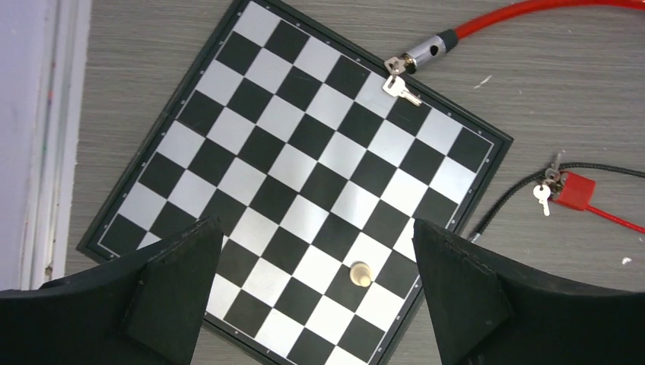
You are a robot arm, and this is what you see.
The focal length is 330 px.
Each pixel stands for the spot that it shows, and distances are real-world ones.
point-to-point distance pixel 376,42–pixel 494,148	165 mm
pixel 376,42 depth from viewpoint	351 mm
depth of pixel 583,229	344 mm
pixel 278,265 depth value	316 mm
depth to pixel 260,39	329 mm
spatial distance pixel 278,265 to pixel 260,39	225 mm
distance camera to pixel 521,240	342 mm
